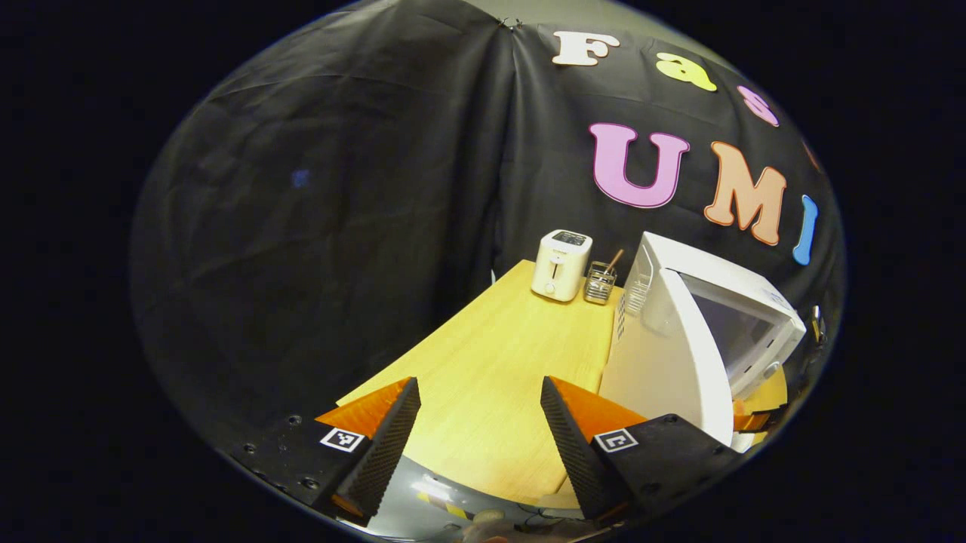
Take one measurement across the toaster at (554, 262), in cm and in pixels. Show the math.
Actual span ≈ 12.5 cm
Edges: (536, 258), (584, 271)
Span in the image = √((584 - 536)² + (271 - 258)²) = 50 px
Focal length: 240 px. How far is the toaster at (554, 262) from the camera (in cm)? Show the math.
Depth = focal length · actual span / span in the image = 240 · 12.5 / 50 = 60.0 cm
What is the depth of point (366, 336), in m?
0.488
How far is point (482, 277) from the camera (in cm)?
92.8
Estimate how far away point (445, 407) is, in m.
0.302
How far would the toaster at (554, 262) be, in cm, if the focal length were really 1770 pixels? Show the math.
Depth = focal length · actual span / span in the image = 1770 · 12.5 / 50 = 442.5 cm
